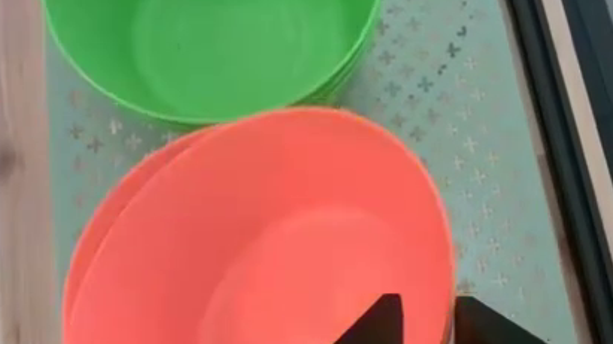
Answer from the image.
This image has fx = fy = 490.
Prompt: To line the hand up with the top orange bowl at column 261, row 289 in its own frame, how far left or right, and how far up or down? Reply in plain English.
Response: It's 51 mm to the left and 21 mm down in the gripper's frame.

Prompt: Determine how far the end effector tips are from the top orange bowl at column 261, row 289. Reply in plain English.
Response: Something like 76 mm.

